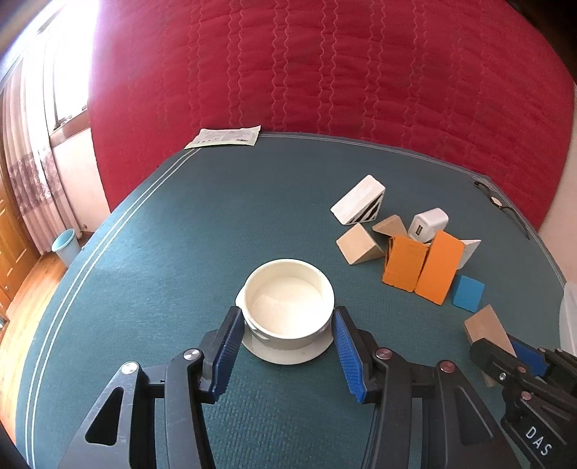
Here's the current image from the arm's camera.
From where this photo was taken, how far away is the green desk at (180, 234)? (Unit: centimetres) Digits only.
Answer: 20.4
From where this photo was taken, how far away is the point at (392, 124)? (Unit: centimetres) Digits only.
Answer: 40.0
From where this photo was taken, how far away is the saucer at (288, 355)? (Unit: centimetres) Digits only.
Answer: 11.4
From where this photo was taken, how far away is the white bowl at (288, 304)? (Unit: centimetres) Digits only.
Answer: 12.7
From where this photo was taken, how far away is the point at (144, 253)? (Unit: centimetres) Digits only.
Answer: 18.5
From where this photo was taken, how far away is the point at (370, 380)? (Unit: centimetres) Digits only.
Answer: 6.7
